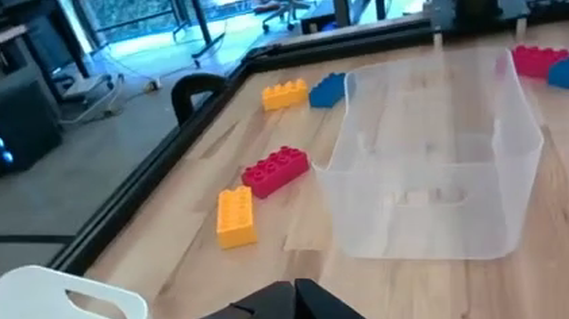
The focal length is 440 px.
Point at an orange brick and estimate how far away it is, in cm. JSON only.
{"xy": [235, 221], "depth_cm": 38.2}
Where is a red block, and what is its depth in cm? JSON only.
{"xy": [283, 165], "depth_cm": 44.4}
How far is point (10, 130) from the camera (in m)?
3.119
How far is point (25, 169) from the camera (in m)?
3.232
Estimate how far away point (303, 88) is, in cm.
60.5
